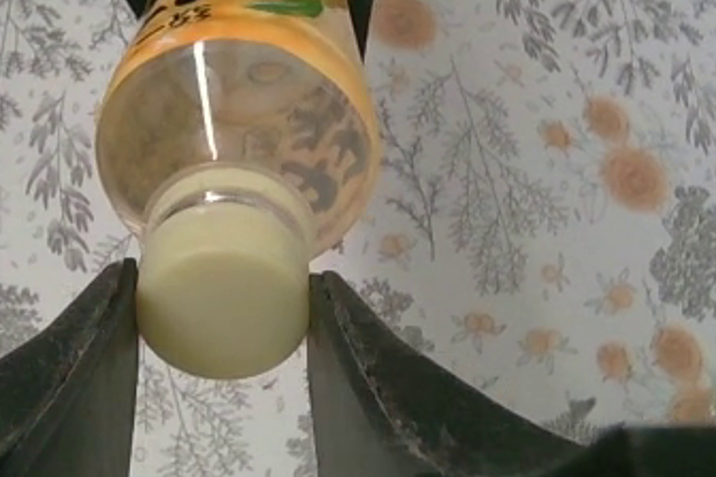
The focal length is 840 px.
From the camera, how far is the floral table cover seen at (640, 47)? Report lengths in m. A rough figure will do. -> 0.55 m
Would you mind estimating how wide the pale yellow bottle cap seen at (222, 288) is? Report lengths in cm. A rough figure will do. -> 3 cm
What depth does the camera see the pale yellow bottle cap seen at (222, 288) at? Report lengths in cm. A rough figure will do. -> 14 cm
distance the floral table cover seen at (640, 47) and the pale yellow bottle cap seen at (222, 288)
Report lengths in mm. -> 504 mm
